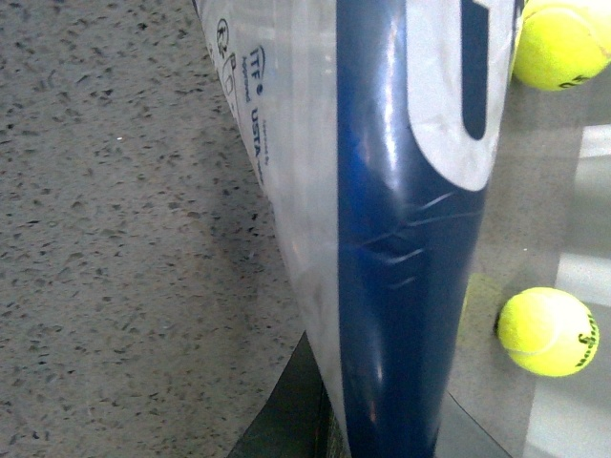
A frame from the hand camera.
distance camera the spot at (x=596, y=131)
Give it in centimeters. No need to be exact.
About 41 cm.

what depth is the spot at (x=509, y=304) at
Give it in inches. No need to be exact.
That's 12 in.

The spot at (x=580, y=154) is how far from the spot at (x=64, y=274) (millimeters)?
It's about 485 mm.

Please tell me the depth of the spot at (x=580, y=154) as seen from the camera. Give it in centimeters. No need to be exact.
Somewhere near 41 cm.

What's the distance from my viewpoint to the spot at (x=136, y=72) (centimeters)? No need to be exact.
It's 12 cm away.

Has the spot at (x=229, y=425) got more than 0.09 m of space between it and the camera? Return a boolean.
True

